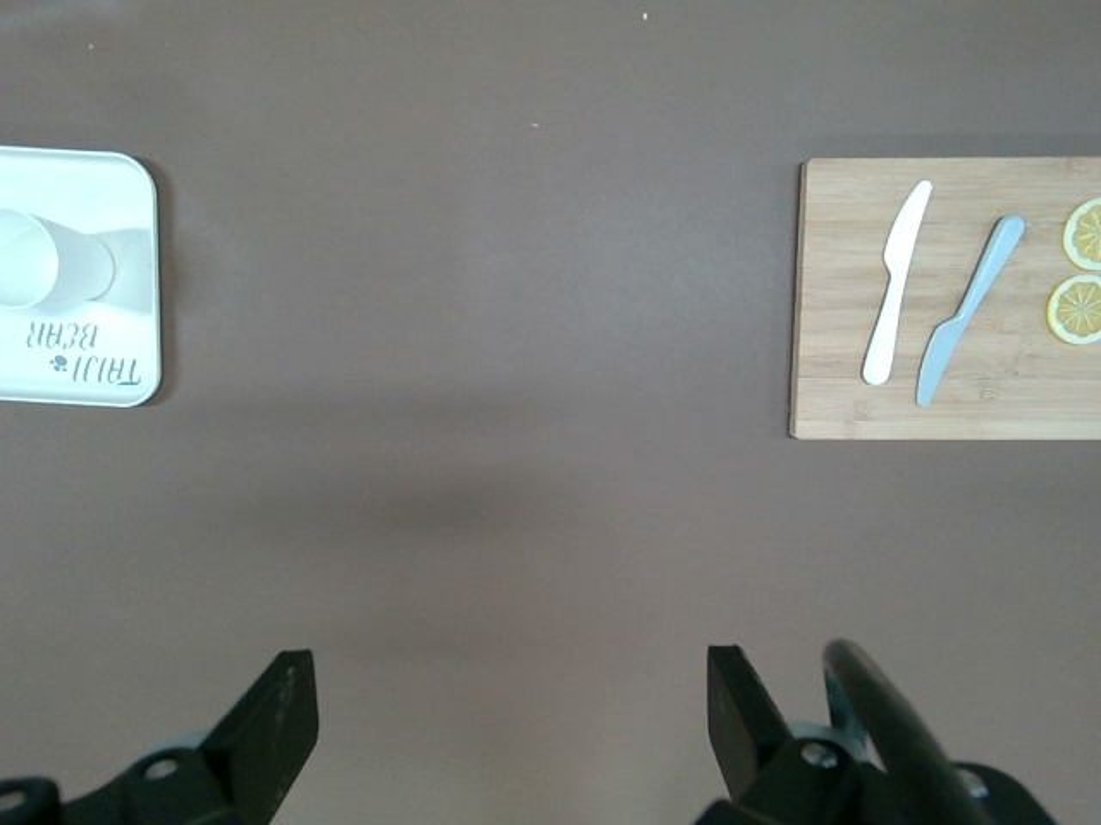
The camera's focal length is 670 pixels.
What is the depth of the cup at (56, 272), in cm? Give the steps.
Actual span ≈ 6.1 cm
Edge pixels: (56, 224), (56, 303)
Span in the image = 303 - 224 = 79 px
Depth = focal length · actual span / span in the image = 670 · 6.1 / 79 = 51.7 cm
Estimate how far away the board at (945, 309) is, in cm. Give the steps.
Actual span ≈ 23.6 cm
Edge pixels: (945, 158), (945, 437)
Span in the image = 437 - 158 = 279 px
Depth = focal length · actual span / span in the image = 670 · 23.6 / 279 = 56.7 cm
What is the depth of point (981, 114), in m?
0.56
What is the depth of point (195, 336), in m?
0.59
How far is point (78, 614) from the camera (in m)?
0.63
